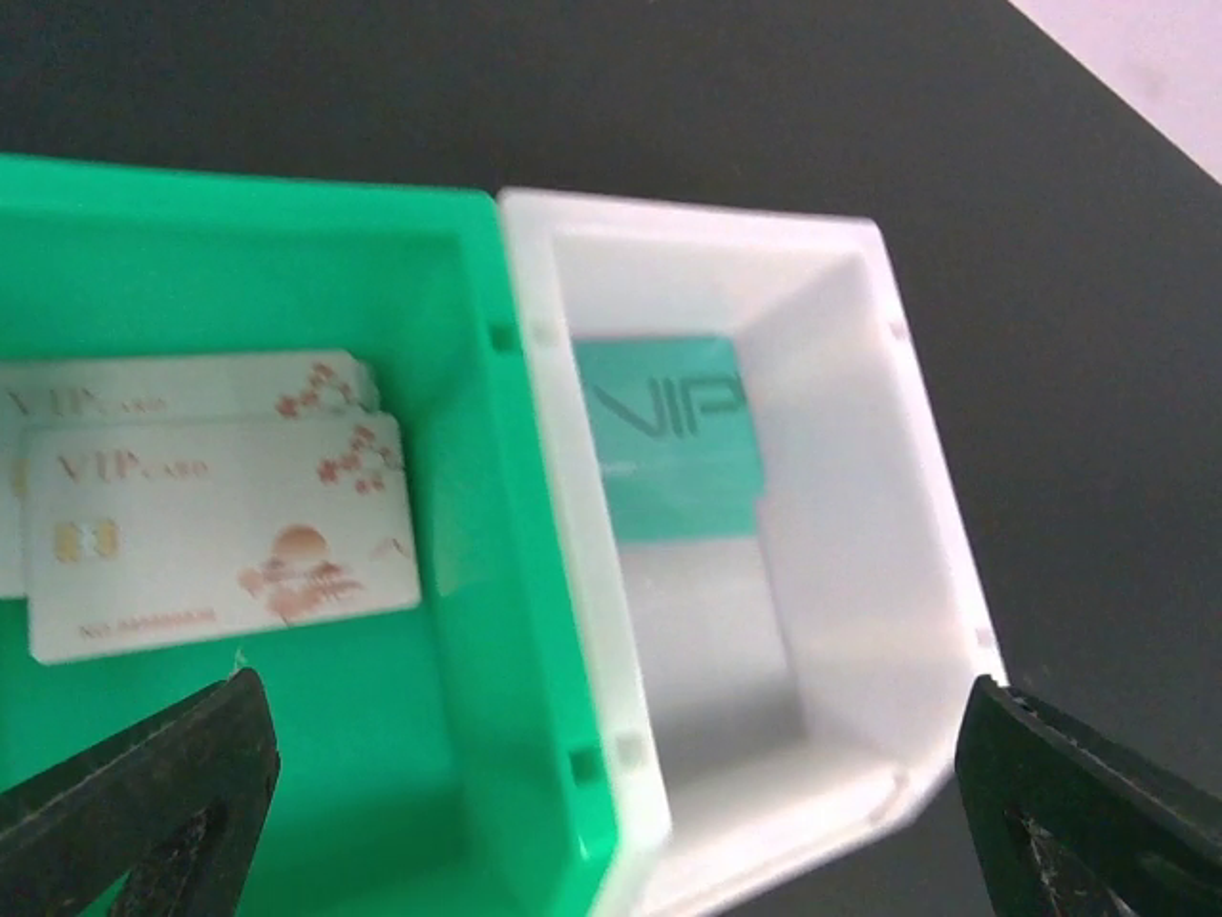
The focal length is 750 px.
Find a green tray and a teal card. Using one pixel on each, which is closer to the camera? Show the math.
Green tray: at (443, 791), depth ~ 20.2 cm
Teal card: at (669, 409), depth ~ 24.7 cm
Compare the depths: 20.2 < 24.7
Closer to the camera: green tray
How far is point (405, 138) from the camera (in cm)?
25.1
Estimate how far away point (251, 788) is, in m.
0.09
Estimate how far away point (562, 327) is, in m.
0.17
